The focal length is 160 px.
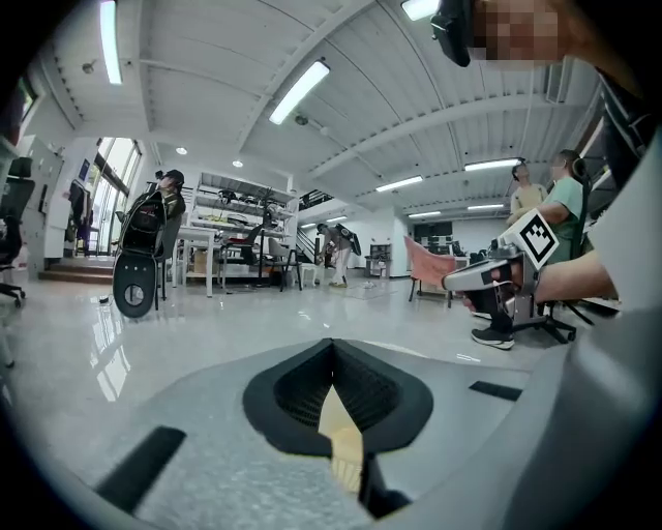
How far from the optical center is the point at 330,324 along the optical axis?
1.088 meters

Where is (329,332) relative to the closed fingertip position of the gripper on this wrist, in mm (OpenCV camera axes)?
(-13, 401, 838)

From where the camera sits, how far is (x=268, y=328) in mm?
930

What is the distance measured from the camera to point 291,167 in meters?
3.491

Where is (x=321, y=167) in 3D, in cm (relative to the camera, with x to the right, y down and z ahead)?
(-22.1, -231.9, 347.5)

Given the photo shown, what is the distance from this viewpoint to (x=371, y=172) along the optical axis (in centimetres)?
365.0

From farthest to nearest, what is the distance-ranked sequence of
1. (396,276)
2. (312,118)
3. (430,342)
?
(396,276) → (312,118) → (430,342)

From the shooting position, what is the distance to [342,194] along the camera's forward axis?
4787 mm

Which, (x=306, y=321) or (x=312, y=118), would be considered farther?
(x=312, y=118)

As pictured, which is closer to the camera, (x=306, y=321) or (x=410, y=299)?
(x=306, y=321)

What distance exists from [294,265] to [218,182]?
211.4 cm

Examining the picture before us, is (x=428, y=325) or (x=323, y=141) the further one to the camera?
(x=323, y=141)

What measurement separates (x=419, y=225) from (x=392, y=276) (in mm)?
2569

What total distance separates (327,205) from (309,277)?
3844 millimetres

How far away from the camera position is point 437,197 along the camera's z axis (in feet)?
14.691

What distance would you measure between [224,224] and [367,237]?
4.583 meters

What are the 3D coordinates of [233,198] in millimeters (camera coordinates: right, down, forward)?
(-1639, -1079, 2291)

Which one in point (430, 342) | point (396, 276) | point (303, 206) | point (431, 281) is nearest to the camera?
point (430, 342)

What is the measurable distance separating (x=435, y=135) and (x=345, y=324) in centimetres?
347.0

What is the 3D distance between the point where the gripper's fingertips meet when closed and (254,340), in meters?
0.860

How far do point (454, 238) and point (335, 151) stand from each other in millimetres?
5303

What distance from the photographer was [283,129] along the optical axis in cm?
234.3

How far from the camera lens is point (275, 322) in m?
1.050

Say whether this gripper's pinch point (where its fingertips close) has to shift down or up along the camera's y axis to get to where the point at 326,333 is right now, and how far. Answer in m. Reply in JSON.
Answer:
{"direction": "down", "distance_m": 0.400}

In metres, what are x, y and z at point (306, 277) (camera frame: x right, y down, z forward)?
(-0.427, 0.292, 2.801)

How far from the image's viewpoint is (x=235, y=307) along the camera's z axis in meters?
1.247

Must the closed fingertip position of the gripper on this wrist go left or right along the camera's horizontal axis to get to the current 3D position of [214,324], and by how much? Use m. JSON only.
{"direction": "left", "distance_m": 0.770}
